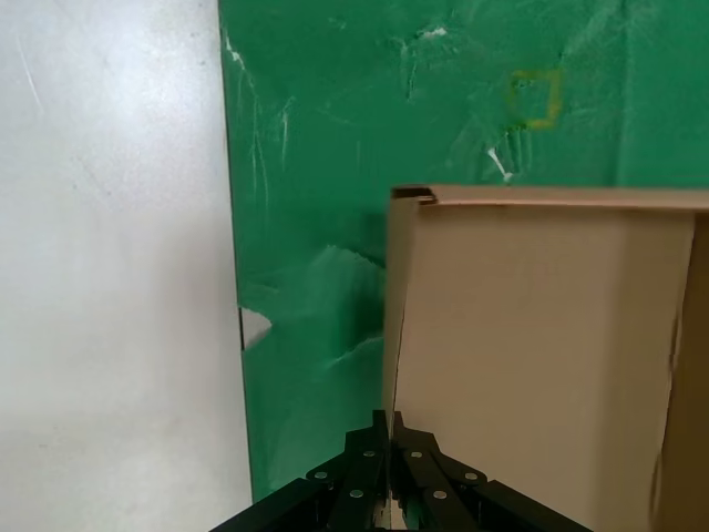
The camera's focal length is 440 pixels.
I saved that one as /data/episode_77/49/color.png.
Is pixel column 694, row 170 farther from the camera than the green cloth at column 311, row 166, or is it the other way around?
pixel column 694, row 170

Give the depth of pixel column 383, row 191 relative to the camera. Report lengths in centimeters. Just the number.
26

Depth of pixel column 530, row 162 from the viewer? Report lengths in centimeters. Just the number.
29

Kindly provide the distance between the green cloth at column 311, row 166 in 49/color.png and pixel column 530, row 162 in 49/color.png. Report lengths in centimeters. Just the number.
15

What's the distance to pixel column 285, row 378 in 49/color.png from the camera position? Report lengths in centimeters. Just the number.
26

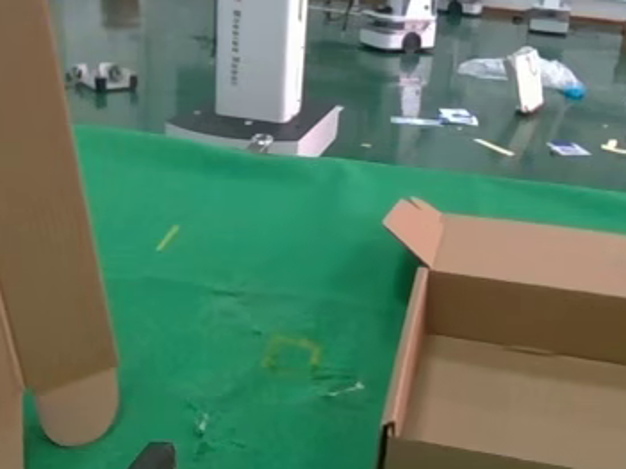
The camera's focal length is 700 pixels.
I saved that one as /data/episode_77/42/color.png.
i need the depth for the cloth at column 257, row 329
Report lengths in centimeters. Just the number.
50

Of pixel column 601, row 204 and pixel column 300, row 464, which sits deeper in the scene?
pixel column 601, row 204

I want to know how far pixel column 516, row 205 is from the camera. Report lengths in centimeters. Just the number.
73

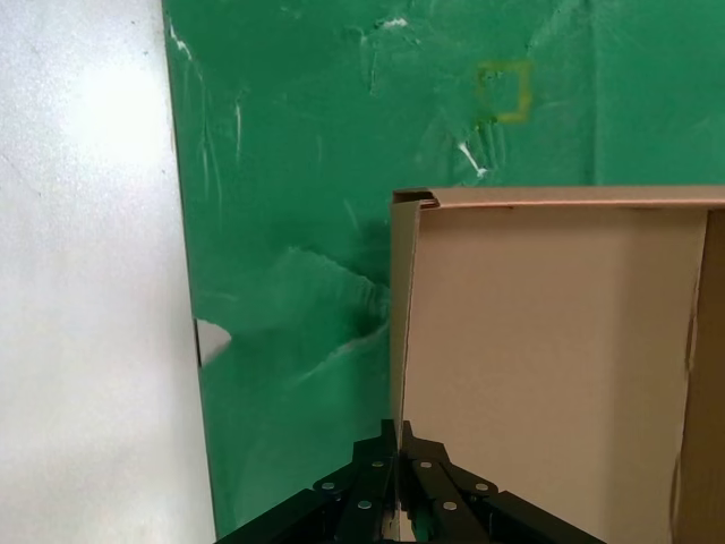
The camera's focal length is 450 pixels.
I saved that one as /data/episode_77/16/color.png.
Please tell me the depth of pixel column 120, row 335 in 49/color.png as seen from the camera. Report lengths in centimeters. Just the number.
23

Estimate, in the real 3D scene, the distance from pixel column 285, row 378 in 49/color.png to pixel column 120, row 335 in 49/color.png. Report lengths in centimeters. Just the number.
9

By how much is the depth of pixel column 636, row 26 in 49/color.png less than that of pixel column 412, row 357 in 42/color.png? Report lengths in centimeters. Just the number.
12

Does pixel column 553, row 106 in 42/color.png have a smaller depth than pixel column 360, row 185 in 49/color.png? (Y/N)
N

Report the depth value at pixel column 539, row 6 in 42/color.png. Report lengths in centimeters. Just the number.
563

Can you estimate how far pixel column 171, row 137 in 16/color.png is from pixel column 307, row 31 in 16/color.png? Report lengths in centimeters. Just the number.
9

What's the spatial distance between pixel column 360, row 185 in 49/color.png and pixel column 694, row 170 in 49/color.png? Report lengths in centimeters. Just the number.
27

